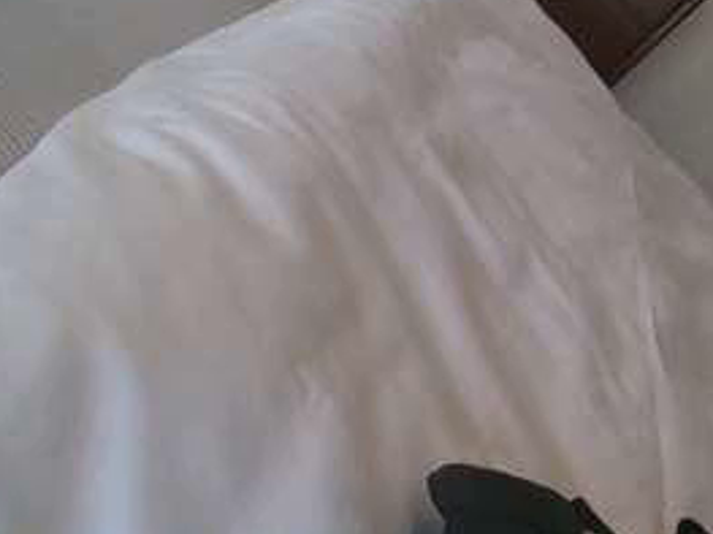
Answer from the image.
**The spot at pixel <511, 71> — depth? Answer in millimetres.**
Looks like 1059mm.

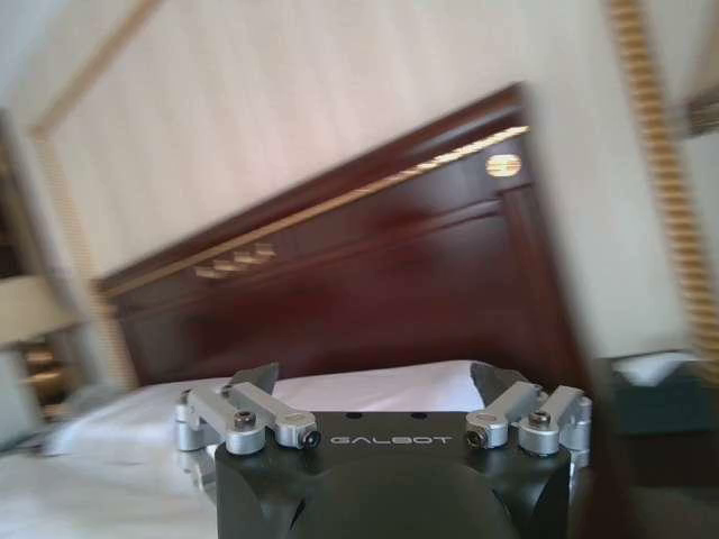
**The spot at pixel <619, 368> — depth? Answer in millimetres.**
Looks like 681mm.

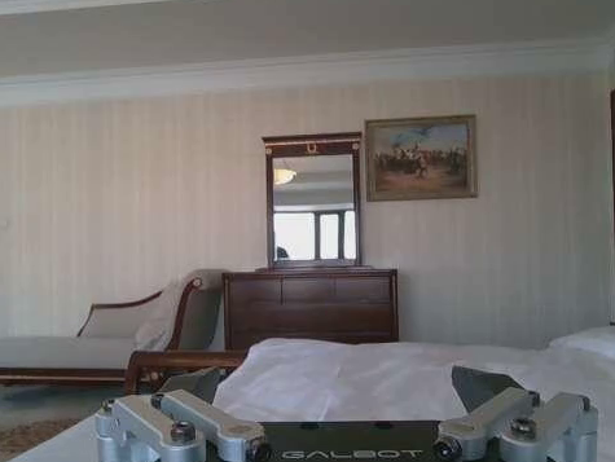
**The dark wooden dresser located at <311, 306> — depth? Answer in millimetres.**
Looks like 3312mm.

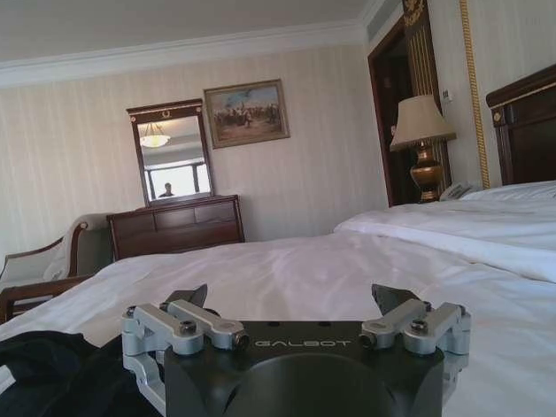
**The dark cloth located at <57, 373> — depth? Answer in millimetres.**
Looks like 312mm.

